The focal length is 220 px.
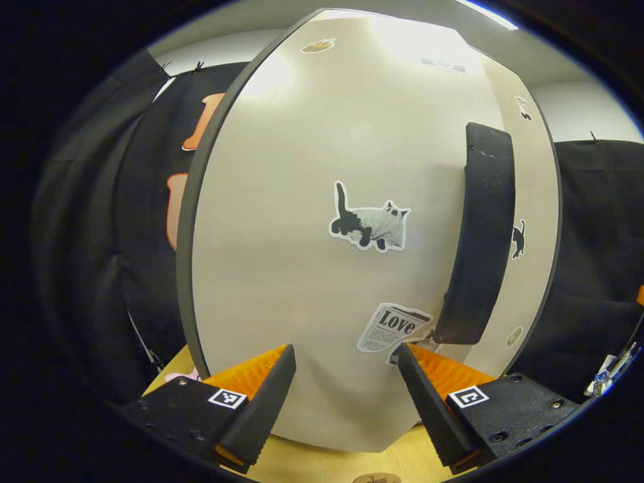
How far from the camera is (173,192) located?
60.2 centimetres

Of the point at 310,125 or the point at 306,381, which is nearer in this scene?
the point at 310,125

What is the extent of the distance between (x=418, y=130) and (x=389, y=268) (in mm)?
116

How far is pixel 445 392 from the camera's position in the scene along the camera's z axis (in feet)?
0.21

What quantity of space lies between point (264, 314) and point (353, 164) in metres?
0.14

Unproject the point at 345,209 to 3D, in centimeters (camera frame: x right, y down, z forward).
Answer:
(1.5, -2.3, 13.5)

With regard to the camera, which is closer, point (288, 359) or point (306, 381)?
point (288, 359)

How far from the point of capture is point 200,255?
14.3 centimetres

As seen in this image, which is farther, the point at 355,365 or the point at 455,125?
the point at 355,365

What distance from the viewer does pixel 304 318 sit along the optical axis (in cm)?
14.5

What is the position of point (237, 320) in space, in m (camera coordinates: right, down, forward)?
(-0.068, 0.069, 0.149)

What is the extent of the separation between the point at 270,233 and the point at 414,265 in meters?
0.10

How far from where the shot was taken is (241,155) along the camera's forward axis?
133mm

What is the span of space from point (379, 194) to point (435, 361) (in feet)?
0.42

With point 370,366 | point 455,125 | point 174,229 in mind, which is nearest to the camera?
point 455,125

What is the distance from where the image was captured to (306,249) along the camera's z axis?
0.457 ft

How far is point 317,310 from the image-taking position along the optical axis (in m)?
0.14

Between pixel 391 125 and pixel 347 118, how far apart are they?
1.26 inches

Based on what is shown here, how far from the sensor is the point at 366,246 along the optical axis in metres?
0.14

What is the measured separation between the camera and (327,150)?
0.13 meters

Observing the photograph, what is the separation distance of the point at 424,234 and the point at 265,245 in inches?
4.24

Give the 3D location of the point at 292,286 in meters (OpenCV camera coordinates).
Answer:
(-0.021, 0.035, 0.143)

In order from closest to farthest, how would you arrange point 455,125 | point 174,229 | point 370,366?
point 455,125
point 370,366
point 174,229
